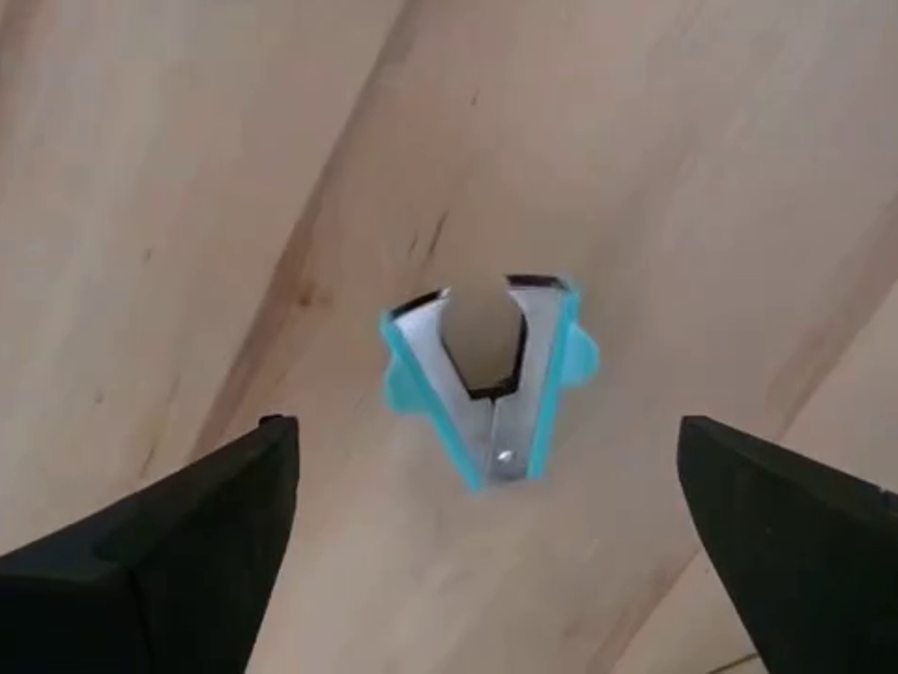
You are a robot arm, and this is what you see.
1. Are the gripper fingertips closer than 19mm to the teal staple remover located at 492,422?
no
